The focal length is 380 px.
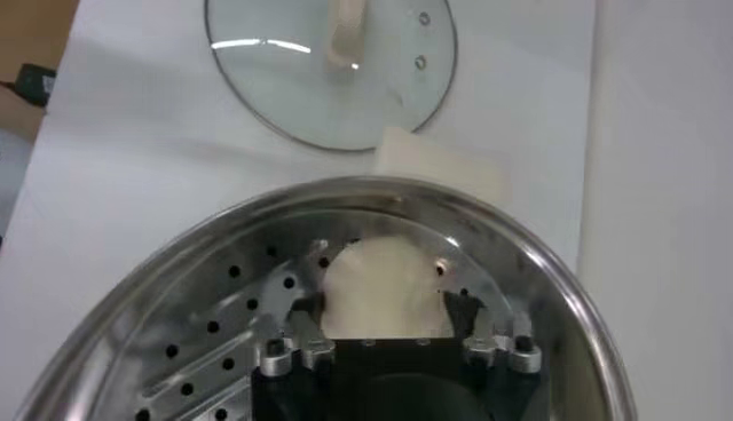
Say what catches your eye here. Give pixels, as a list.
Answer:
- baozi [384, 290]

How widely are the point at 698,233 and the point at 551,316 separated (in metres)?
0.447

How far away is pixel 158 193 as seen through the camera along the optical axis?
359 mm

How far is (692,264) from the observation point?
0.519 m

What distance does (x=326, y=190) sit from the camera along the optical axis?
0.800 feet

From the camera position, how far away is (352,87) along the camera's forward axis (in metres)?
0.424

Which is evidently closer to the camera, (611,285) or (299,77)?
(299,77)

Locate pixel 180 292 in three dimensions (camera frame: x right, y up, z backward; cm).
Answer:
(-11.8, -4.7, -23.4)

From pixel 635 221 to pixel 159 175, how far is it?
577mm

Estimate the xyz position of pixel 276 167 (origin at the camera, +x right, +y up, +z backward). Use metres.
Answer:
(-0.096, 0.052, -0.391)

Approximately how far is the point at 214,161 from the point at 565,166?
16.80 inches

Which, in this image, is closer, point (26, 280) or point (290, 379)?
point (290, 379)

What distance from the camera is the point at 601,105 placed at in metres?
0.511

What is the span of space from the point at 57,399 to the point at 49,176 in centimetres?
23.6

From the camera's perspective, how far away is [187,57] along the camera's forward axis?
0.382 m

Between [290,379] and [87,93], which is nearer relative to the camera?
[290,379]

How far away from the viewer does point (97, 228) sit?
1.122ft

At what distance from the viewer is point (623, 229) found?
0.493 meters
